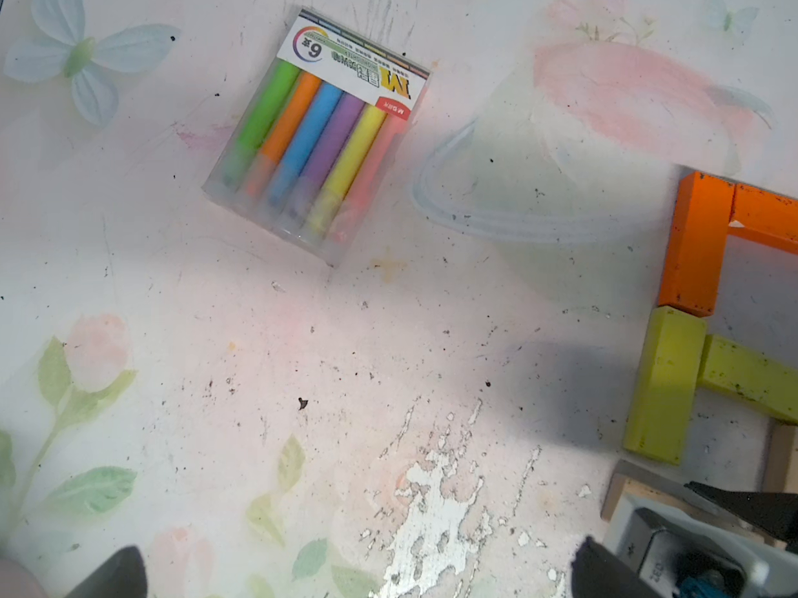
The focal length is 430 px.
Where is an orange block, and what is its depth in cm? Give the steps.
Pixel: (705, 193)
Edges: (685, 311), (709, 175)
Span in the image = √((709 - 685)² + (311 - 175)²) = 138 px
Real span ≈ 9.2 cm
Distance from the camera = focal length × real span / span in the image = 430 × 9.2 / 138 = 28.7 cm
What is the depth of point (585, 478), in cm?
27.7
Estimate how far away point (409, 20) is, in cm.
32.1
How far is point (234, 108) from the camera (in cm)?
30.7
